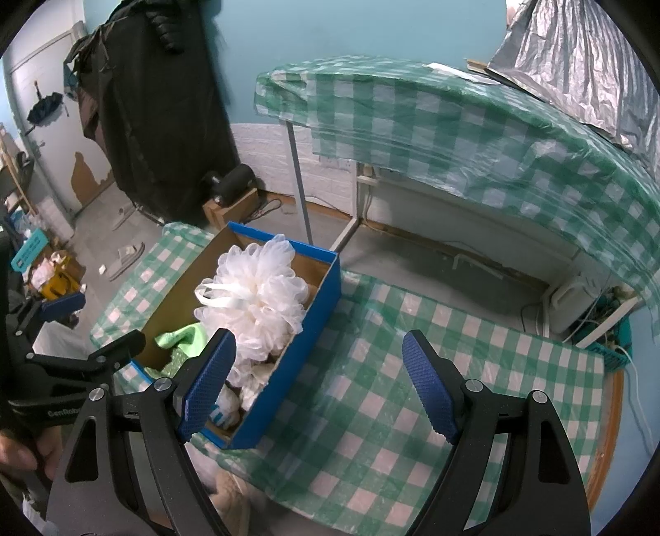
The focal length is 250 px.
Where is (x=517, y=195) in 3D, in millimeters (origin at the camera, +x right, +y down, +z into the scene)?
(310, -112, 299)

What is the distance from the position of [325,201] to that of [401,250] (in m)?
0.415

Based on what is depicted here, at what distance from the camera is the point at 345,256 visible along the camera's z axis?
3.342 feet

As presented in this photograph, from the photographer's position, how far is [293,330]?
29.8 centimetres

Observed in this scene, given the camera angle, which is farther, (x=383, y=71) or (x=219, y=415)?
(x=383, y=71)

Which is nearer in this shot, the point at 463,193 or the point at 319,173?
the point at 463,193

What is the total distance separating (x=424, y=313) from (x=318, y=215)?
853 millimetres

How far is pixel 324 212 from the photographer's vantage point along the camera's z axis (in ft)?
3.874

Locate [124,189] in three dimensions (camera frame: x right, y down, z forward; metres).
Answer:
(-0.989, -0.394, 0.966)

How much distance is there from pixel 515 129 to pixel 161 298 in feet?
2.487

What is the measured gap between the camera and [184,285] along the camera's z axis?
1.295 feet

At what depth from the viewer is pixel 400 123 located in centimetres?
35.0

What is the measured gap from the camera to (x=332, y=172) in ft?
3.293

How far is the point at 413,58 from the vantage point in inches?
20.27

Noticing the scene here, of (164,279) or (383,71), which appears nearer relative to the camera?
(383,71)

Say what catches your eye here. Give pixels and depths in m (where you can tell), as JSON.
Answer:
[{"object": "big white mesh bath puff", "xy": [256, 297]}, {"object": "light green cloth", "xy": [182, 338], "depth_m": 0.364}, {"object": "blue-edged cardboard box", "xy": [305, 338]}, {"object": "green checked cover", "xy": [371, 396], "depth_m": 0.341}]

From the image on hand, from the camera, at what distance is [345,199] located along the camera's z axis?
1074 mm

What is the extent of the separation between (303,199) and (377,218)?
0.493m
